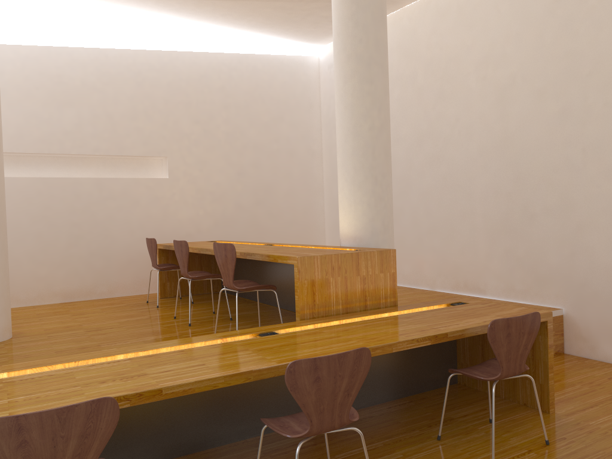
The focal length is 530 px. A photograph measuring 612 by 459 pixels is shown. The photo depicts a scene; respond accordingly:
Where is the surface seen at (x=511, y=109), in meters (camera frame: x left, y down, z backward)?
(-1.86, -1.09, -4.80)

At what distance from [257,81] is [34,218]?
3.22m

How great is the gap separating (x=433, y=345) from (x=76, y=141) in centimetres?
449

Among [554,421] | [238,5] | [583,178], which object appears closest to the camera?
[554,421]

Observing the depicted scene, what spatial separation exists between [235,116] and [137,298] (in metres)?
2.61

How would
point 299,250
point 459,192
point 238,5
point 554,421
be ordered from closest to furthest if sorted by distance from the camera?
1. point 554,421
2. point 299,250
3. point 459,192
4. point 238,5

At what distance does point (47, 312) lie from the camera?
5197 mm

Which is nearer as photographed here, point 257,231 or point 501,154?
point 501,154

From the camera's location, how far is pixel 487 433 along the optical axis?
2897 mm

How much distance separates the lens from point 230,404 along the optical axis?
2.89 meters

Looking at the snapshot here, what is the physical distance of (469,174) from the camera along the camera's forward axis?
5.26m

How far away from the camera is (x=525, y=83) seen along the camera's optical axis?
4.67 m

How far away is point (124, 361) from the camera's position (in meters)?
2.36

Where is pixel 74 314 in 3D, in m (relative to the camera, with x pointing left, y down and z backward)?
(2.20, 0.81, -5.04)

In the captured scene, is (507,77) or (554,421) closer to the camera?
(554,421)

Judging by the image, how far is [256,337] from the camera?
284cm

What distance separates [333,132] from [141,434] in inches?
211

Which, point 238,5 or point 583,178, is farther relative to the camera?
point 238,5

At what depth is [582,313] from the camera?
4.30 m

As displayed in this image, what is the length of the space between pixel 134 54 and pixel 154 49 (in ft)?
1.06

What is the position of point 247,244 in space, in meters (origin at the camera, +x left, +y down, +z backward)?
(0.58, 0.15, -5.28)

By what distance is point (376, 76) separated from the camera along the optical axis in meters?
4.00

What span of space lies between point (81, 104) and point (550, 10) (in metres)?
4.83
